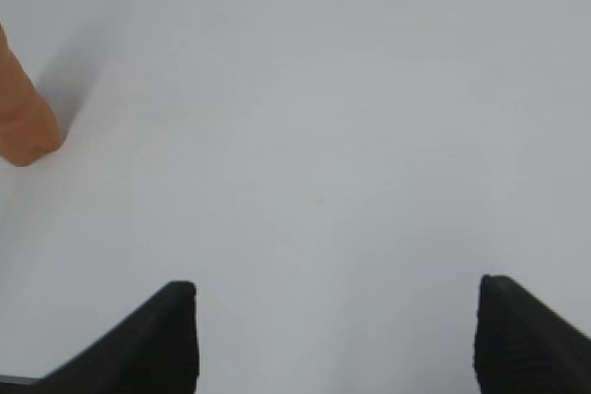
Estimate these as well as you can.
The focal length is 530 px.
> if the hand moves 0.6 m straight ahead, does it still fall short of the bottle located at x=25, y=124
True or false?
false
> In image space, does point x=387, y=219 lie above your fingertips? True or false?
true
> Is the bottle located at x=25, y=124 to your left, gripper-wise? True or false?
true
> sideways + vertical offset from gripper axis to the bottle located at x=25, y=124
left 0.224 m, down 0.035 m
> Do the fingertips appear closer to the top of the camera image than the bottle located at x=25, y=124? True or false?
false
